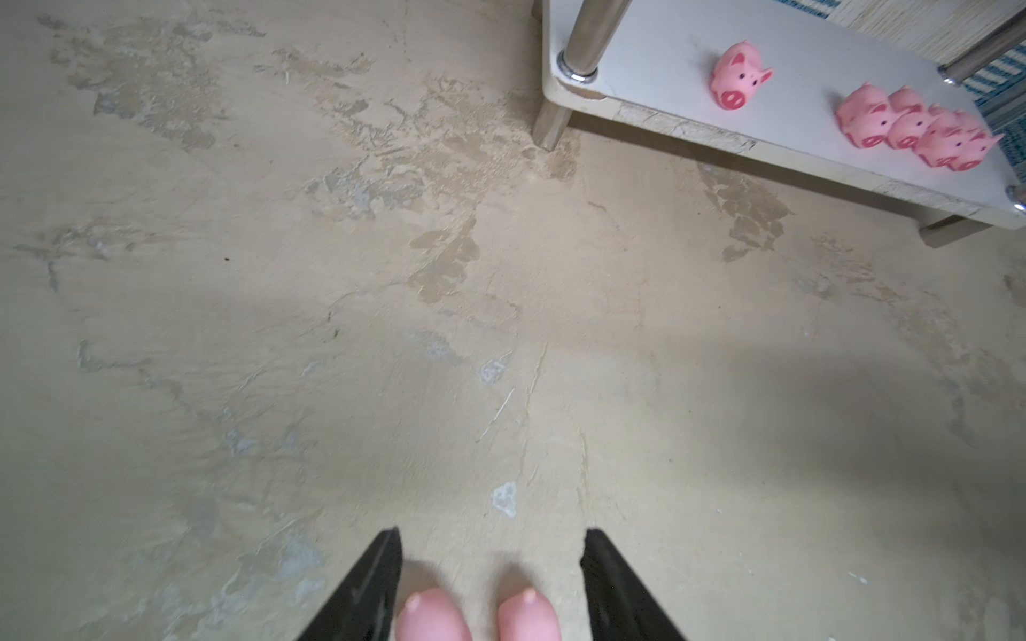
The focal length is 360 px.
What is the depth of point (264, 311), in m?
0.21
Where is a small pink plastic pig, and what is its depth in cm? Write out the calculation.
Location: (739, 74)
Endpoints: (719, 59), (754, 92)
Size in pixels = √((754 − 719)² + (92 − 59)²) = 48 px
Actual size ≈ 3.4 cm
Distance from the camera = focal length × actual size ÷ size in pixels = 360 × 3.4 ÷ 48 = 25.5 cm
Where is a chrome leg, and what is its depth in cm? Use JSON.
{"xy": [553, 116], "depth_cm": 28.2}
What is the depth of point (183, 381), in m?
0.19
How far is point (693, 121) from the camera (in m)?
0.27
